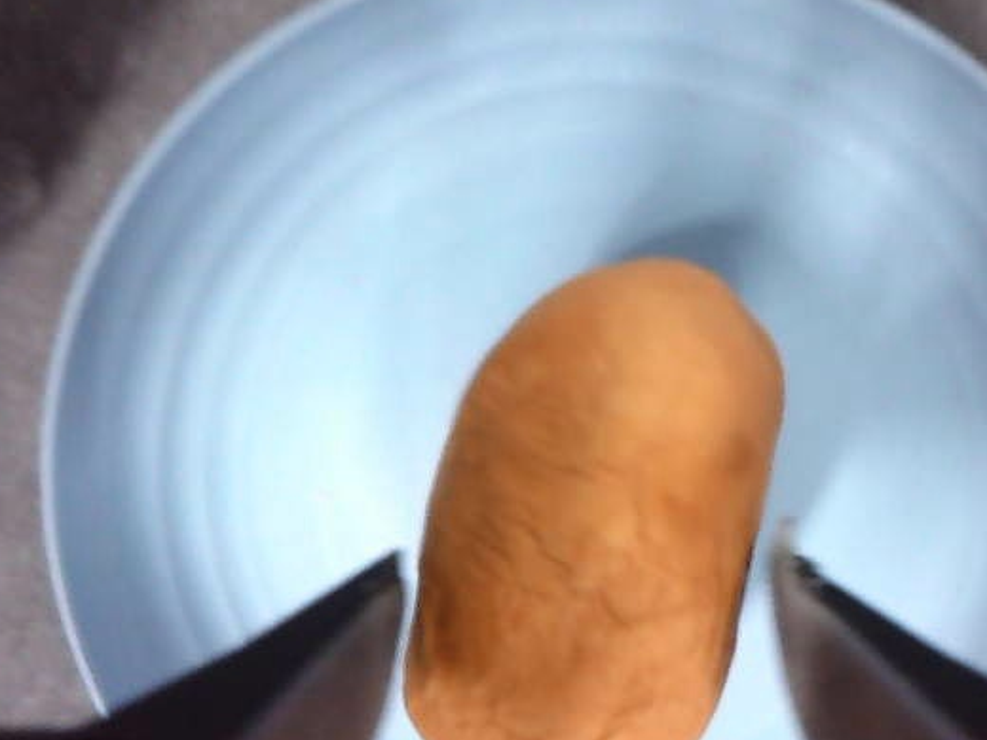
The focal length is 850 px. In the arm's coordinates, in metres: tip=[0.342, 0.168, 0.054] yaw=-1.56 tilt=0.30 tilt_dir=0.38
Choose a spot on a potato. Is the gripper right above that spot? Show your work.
Potato: pixel (596, 545)
Spot straight below the gripper: (591, 572)
Error right in the picture ≈ 0.002 m
Error up in the picture ≈ 0.009 m
Picture right, in the arm's axes = (cos(yaw), sin(yaw)) = (cos(-1.56), sin(-1.56)) = (0.011, -1.000)
Picture up, in the arm's axes = (-sin(yaw), cos(yaw)) = (1.000, 0.011)
Move = error right * picture right + error up * picture up = 0.002 * (0.011, -1.000) + 0.009 * (1.000, 0.011) = (0.009, -0.002) m
Target = tip + move = (0.342, 0.168) + (0.009, -0.002) = (0.351, 0.166) m
Distance to move = sqrt(0.009^2 + (-0.002)^2) = 0.009 m
Lined up (within 0.02 m)? 0.009 < 0.02, so yes
